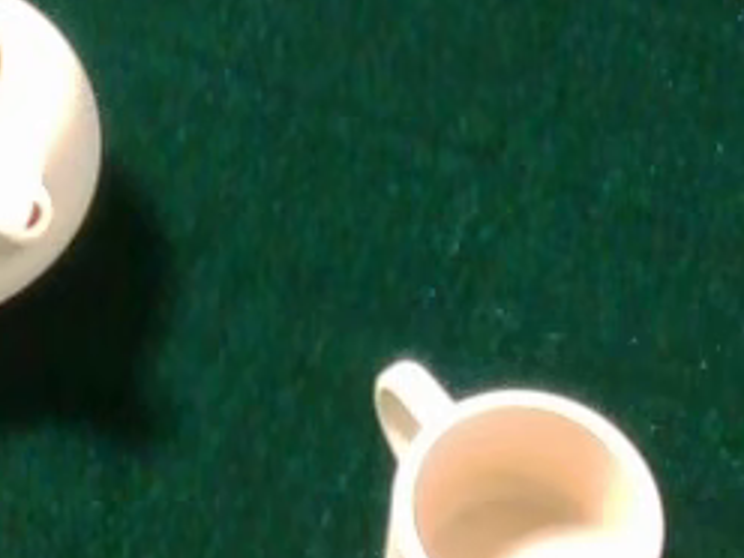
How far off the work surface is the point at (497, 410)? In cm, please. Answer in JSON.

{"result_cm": 3.9}

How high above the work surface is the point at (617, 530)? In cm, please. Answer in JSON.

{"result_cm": 2.3}

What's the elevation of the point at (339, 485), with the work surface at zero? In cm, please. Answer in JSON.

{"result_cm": 0.0}

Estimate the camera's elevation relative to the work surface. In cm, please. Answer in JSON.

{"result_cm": 37.9}

